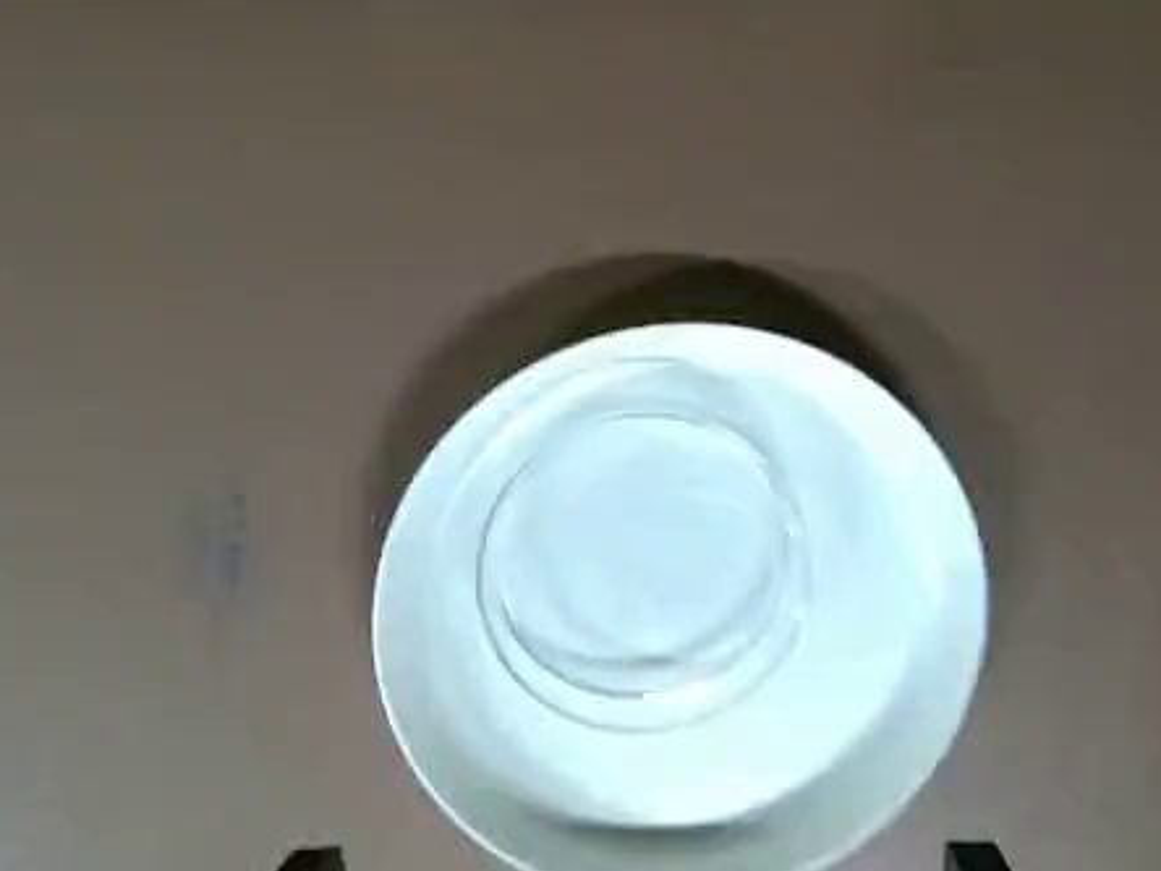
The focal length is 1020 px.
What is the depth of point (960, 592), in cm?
31.9
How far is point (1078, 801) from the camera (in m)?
0.358
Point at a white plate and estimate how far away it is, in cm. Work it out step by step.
Location: (681, 587)
Opposite edges: (375, 614), (984, 614)
Apparent size = 984 - 375 = 609 px
True size ≈ 18.6 cm
Depth = focal length * true size / apparent size = 1020 * 18.6 / 609 = 31.2 cm
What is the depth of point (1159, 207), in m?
0.309
